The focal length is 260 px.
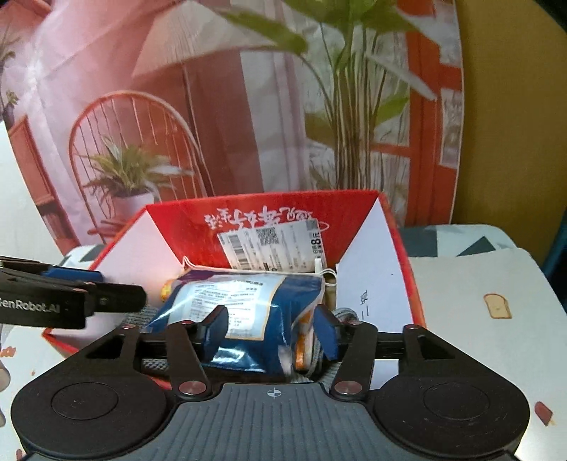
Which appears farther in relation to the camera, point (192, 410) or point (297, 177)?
point (297, 177)

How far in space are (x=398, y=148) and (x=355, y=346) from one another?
17.51 inches

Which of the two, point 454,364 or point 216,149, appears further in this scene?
point 216,149

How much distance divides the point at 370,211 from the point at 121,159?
534 millimetres

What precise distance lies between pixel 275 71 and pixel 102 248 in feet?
1.725

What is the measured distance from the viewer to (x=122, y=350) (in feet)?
0.220

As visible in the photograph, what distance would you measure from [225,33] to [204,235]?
1.135 feet

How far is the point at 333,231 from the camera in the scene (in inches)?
11.46

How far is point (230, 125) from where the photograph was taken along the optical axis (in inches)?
17.62

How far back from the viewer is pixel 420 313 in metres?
0.138

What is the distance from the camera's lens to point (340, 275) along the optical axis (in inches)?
11.97

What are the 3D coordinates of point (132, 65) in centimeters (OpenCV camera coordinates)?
(-27.3, -35.7, 37.6)

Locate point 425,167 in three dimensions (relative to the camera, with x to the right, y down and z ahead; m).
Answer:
(0.286, -0.151, 0.422)

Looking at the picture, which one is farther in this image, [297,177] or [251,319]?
[297,177]

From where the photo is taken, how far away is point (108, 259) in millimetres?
265

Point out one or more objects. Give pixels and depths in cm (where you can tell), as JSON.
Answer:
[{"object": "white mat", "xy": [477, 283], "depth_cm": 28.4}, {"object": "grey knitted cloth", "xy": [343, 313]}, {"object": "blue plastic bag", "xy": [241, 298], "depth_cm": 21.7}, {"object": "red cardboard box", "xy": [184, 227], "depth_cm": 33.0}]

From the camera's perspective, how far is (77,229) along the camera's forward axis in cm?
68.4

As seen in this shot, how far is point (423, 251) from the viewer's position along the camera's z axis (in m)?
0.360
